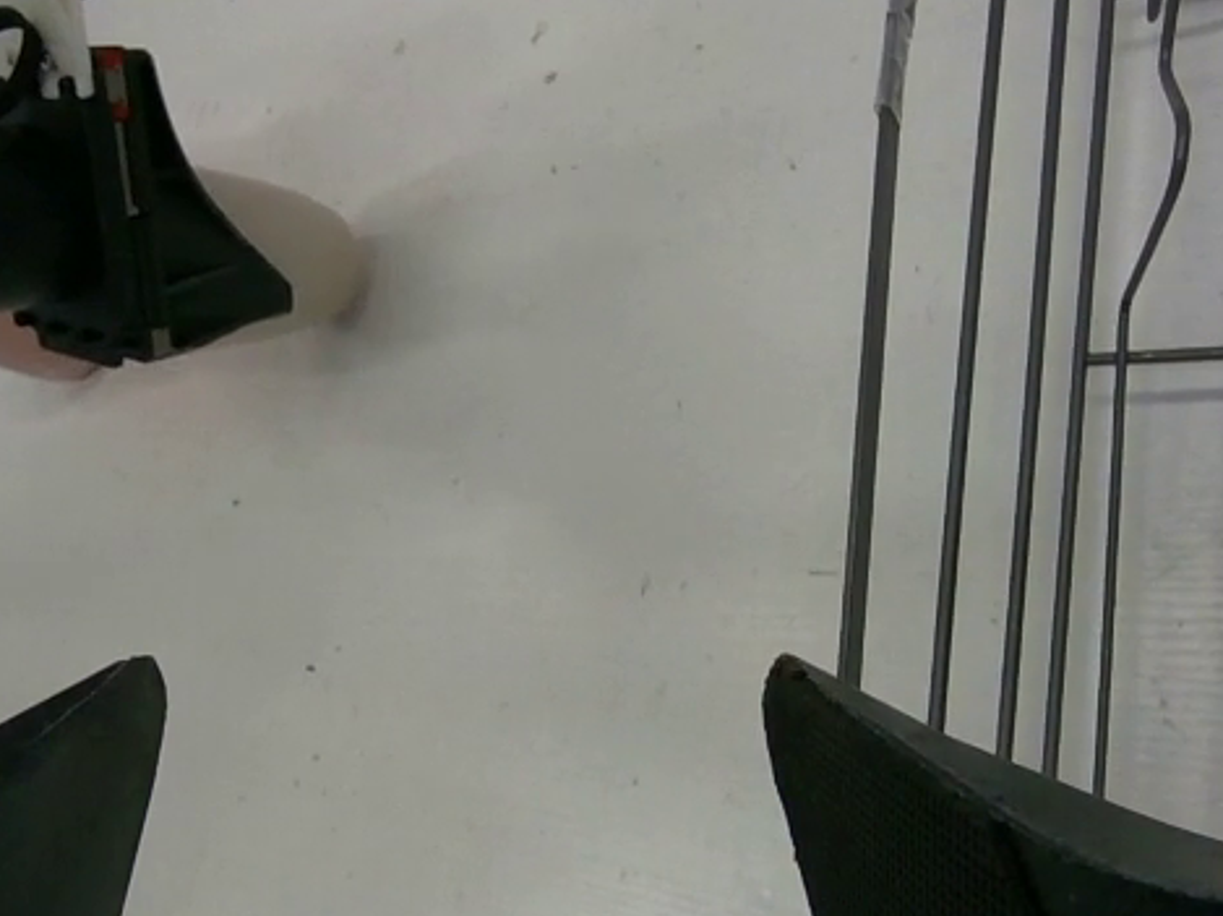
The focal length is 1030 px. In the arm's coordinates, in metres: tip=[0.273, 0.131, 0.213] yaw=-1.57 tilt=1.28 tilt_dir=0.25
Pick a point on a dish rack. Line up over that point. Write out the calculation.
Dish rack: at (1109, 364)
Spot straight below the gripper: (896, 754)
Gap right in the image ≈ 0.071 m
Gap up in the image ≈ 0.103 m
Image right, in the arm's axes = (cos(yaw), sin(yaw)) = (cos(-1.57), sin(-1.57)) = (0.001, -1.000)
Image up, in the arm's axes = (-sin(yaw), cos(yaw)) = (1.000, 0.001)
Move = gap right * image right + gap up * image up = 0.071 * (0.001, -1.000) + 0.103 * (1.000, 0.001) = (0.103, -0.071) m
Target = tip + move = (0.273, 0.131) + (0.103, -0.071) = (0.376, 0.060) m
Distance to move = sqrt(0.103^2 + (-0.071)^2) = 0.125 m
Lined up already (within 0.02 m)? 0.125 >= 0.02, so no
